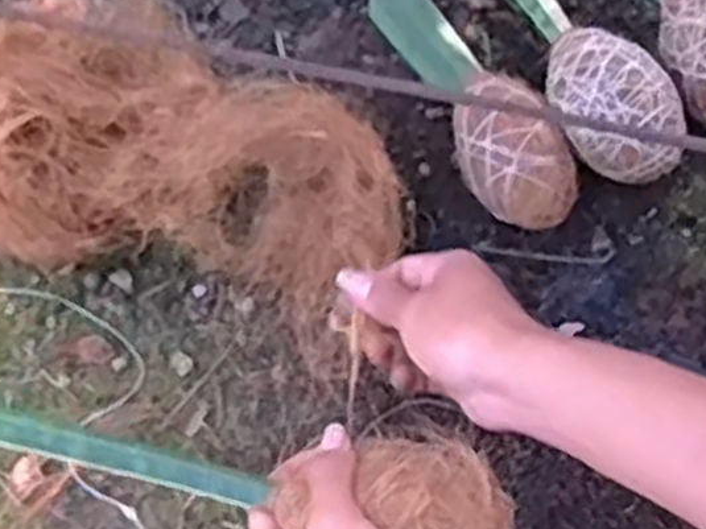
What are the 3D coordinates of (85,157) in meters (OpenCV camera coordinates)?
(-0.152, -0.059, 0.674)

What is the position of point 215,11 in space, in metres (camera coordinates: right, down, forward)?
(-0.094, -0.181, 0.837)

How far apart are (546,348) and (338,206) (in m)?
0.259

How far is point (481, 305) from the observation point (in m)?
0.472

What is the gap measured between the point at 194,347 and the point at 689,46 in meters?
0.375

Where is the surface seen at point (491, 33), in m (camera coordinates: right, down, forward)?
(0.104, -0.165, 0.789)

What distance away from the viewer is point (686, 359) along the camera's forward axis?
0.646 m

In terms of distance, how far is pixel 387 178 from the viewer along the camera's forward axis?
0.678 metres

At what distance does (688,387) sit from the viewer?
0.404 meters

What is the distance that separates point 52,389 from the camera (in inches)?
28.25

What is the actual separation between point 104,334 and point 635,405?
41.9 cm

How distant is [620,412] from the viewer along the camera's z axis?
0.416 m

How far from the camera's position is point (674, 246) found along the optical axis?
687 millimetres

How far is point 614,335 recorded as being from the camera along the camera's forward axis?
65.6 cm

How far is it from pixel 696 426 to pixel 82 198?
1.392ft

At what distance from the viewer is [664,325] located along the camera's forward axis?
66.1cm
